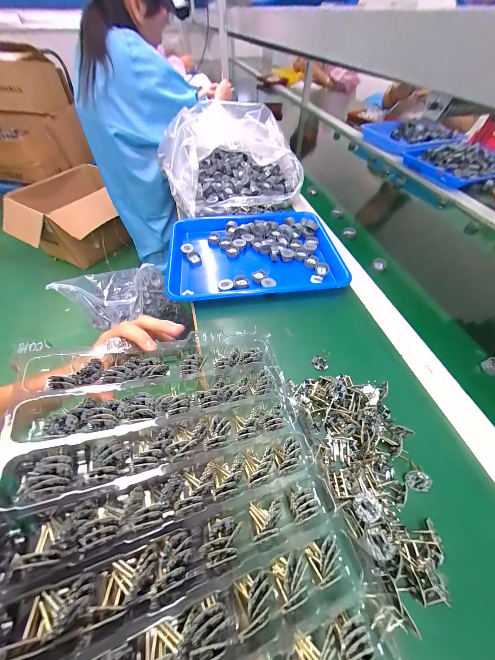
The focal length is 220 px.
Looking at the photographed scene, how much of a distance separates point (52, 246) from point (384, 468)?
1957mm

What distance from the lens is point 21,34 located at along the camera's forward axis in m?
1.343

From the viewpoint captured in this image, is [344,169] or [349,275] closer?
[349,275]

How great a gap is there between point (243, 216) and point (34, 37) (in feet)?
7.140

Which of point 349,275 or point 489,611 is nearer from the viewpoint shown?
point 489,611

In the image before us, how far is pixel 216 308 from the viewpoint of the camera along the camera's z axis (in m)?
0.395

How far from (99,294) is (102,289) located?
0.89 inches

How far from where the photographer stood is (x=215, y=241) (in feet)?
1.587

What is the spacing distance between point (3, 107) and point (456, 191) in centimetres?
248.2

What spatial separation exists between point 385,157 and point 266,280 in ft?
2.669

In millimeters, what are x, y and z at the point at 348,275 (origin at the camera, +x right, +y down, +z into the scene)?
(179, -97, 396)

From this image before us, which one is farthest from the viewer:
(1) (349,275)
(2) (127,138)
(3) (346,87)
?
(3) (346,87)

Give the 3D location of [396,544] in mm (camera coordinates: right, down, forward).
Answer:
(138, 199, 207)

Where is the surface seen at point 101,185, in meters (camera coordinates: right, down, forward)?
(-0.861, -0.847, 1.309)

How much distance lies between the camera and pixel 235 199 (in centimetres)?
50.7

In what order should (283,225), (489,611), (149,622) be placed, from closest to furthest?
(149,622) < (489,611) < (283,225)

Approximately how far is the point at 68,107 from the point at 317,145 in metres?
1.801

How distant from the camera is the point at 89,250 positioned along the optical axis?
1.479 m

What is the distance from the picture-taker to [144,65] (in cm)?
64.0

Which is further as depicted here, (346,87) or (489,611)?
(346,87)

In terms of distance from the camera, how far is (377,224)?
133.2 cm

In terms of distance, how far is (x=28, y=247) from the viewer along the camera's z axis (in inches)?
72.01

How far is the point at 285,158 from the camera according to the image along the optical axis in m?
0.577
